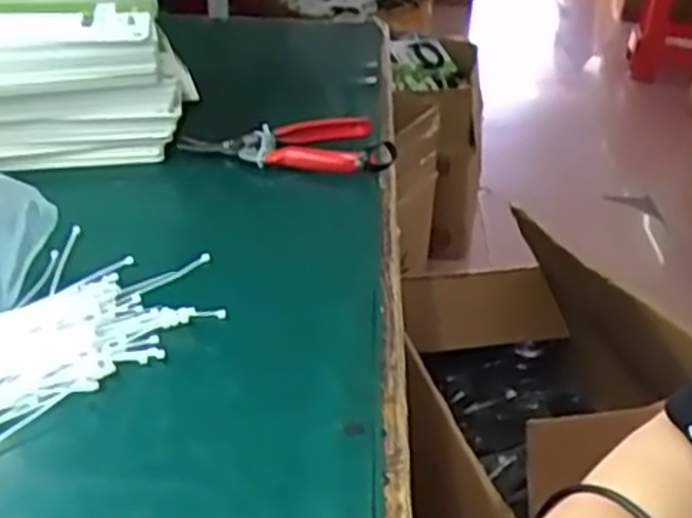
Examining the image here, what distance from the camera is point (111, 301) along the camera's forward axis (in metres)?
0.521

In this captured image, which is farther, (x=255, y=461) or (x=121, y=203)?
(x=121, y=203)

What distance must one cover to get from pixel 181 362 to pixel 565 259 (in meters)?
1.111

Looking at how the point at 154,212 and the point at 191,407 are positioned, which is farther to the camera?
the point at 154,212

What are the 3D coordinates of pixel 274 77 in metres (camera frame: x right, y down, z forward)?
(-0.092, -0.234, 1.132)

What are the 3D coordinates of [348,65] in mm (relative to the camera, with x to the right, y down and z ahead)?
(4, -255, 1149)

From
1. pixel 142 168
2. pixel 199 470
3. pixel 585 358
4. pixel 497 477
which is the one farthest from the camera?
pixel 585 358

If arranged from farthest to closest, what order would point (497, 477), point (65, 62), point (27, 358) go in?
point (497, 477)
point (65, 62)
point (27, 358)

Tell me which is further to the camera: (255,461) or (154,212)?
(154,212)

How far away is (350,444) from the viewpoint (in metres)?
0.435

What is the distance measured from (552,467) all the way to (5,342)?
0.642 m

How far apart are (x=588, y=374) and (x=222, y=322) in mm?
1077

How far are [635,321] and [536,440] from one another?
634mm

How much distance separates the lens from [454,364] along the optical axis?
1.449 metres

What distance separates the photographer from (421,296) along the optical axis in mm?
1397

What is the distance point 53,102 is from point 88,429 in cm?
31.4

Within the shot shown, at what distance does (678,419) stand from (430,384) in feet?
2.747

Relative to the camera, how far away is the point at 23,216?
0.555 m

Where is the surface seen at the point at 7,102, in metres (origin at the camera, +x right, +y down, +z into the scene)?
(-0.248, -0.115, 0.648)

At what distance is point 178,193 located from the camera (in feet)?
2.270

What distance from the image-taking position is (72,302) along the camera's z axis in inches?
20.35

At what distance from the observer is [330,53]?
109.2 centimetres

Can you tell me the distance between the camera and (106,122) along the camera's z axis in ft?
2.248
